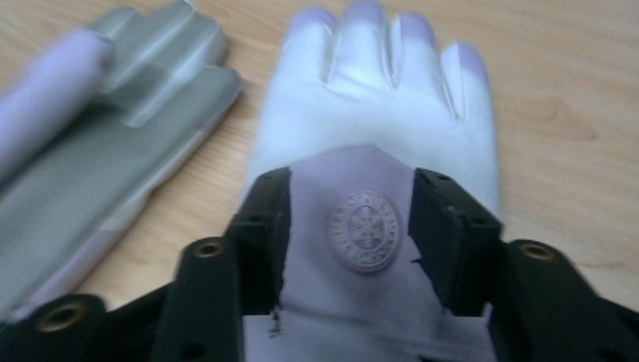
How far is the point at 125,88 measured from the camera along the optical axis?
171 mm

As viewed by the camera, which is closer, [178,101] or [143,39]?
[178,101]

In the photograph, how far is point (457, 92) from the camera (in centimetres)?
13.6

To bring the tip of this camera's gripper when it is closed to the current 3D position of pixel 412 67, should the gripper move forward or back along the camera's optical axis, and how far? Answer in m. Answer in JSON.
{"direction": "forward", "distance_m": 0.030}

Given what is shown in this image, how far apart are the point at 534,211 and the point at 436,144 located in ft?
0.23

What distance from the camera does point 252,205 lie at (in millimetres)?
79

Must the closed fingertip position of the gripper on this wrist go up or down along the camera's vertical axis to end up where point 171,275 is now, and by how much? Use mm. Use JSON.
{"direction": "down", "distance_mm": 34}

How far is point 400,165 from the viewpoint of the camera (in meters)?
0.12

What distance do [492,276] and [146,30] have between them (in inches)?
8.41

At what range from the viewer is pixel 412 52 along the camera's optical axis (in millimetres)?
150

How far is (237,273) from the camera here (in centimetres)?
6.3

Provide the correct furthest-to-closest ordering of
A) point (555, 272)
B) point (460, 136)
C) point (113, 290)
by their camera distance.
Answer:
point (113, 290) > point (460, 136) > point (555, 272)

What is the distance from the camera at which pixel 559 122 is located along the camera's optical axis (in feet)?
0.56

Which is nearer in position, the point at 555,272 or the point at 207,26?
the point at 555,272

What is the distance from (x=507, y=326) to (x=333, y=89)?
0.11m

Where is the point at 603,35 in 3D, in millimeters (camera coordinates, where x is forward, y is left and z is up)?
(193, -170, 87)

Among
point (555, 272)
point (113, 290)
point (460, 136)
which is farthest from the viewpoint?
point (113, 290)

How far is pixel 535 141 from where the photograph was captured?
16.6cm

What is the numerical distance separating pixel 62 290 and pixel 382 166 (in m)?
0.14

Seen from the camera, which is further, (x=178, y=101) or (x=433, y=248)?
(x=178, y=101)

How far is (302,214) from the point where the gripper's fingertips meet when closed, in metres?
0.01

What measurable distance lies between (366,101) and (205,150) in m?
0.09

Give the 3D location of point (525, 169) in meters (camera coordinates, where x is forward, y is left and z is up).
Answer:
(0.159, -0.101, 0.006)

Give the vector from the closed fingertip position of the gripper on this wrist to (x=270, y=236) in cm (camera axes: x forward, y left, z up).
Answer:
(-3.9, 2.0, -0.4)

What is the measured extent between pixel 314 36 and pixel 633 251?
0.17m

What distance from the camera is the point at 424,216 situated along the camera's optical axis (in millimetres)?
86

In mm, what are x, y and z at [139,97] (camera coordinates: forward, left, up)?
(169, 93, 44)
